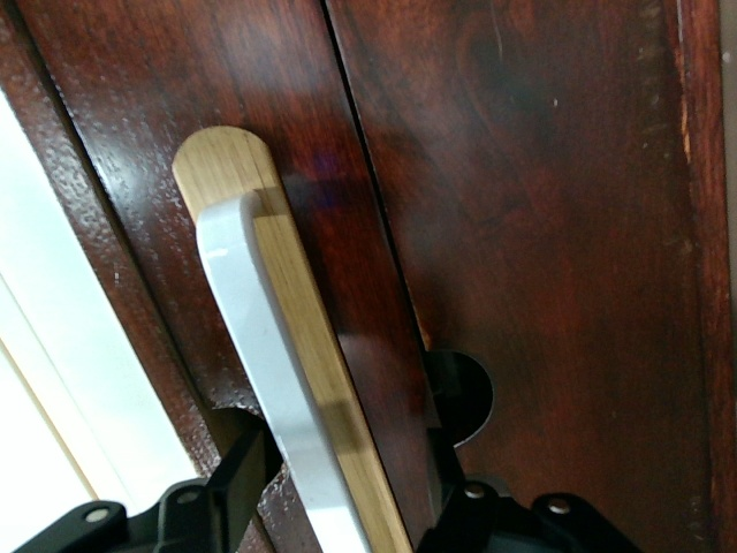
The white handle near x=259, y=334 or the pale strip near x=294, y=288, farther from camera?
The pale strip

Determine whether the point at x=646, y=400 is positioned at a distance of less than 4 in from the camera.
No

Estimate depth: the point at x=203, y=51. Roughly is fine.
5 in

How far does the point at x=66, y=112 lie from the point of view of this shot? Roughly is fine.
5 in

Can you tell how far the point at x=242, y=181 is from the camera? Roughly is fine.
5 in

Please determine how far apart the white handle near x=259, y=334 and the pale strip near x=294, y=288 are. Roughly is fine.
1 in

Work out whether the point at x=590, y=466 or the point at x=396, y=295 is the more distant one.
The point at x=590, y=466

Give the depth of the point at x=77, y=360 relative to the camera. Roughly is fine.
6 in

